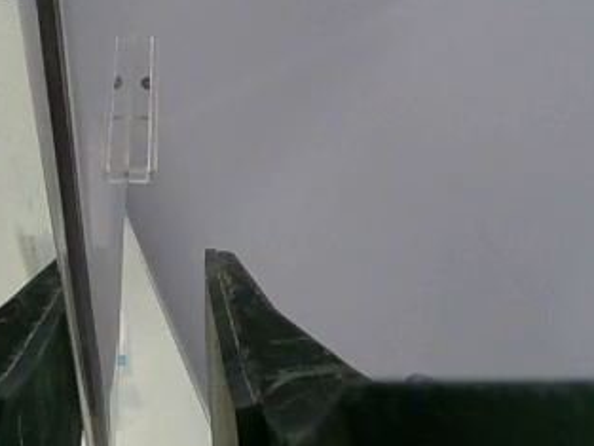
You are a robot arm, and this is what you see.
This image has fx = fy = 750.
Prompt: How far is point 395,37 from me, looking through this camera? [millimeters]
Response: Its depth is about 826 mm.

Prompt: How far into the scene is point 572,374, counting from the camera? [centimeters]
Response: Roughly 82.5 cm from the viewpoint.

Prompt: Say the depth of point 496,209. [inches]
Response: It's about 32.4 in away.

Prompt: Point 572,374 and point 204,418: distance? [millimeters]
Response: Around 396 mm, point to point.

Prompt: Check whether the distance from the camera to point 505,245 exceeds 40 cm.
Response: Yes

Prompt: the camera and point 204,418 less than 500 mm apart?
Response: No

